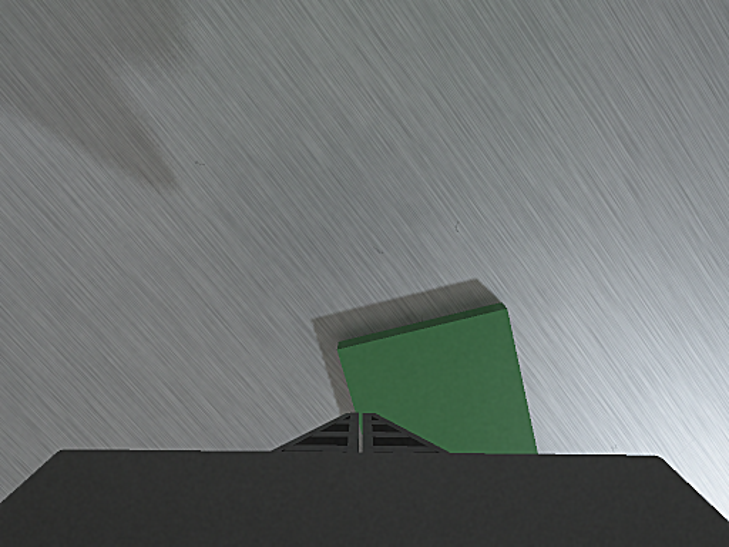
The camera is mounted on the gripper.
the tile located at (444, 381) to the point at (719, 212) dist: 5.0 in.
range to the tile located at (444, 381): 8.1 in.
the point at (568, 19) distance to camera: 7.2 in.
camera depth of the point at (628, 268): 8.0 in.
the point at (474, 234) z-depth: 7.9 in.
